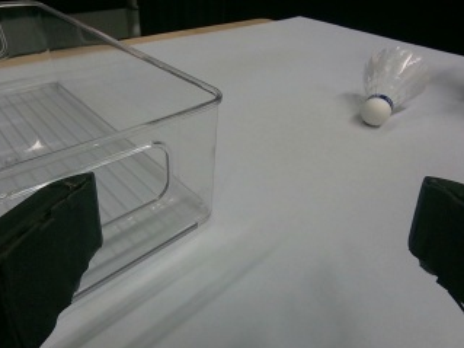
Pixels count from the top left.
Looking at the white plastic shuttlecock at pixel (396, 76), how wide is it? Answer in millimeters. approx. 67 millimeters
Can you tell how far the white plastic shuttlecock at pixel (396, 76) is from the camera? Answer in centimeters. approx. 30.2 centimeters
